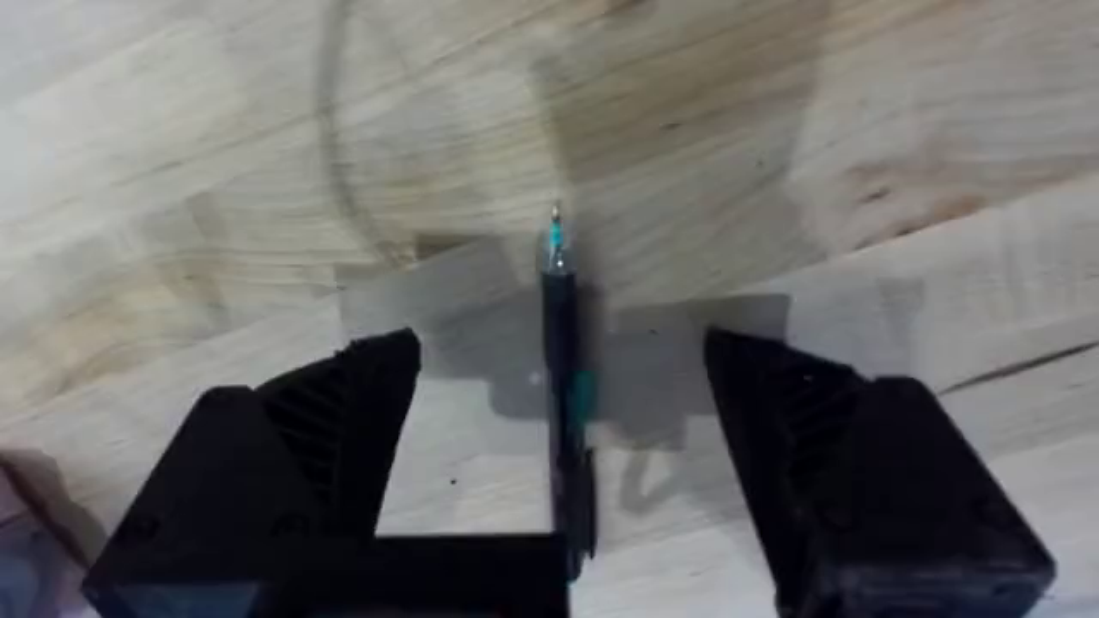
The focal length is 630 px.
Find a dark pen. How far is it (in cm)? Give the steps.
Location: (570, 380)
Endpoints: (549, 394), (590, 391)
Apparent size = √((590 − 549)² + (394 − 391)²) = 41 px
True size ≈ 1.4 cm
Distance = focal length × true size / apparent size = 630 × 1.4 / 41 = 21.5 cm
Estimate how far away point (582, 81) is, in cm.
18.0
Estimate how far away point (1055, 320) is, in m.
0.196
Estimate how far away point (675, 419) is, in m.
0.221
